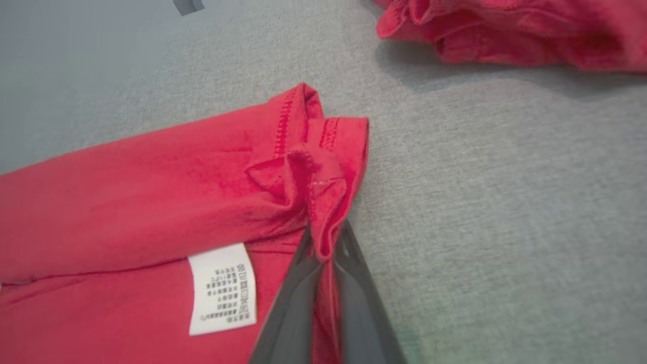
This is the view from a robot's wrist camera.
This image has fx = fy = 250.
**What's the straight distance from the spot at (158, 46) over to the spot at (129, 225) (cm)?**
Looks like 19.1 centimetres.

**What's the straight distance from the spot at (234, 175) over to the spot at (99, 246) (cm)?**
Looks like 6.4 centimetres.

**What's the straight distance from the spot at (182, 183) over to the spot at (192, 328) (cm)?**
Looks like 6.3 centimetres.

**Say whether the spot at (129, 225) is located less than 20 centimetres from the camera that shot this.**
yes

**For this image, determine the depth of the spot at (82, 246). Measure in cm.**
The spot at (82, 246) sits about 10.5 centimetres away.

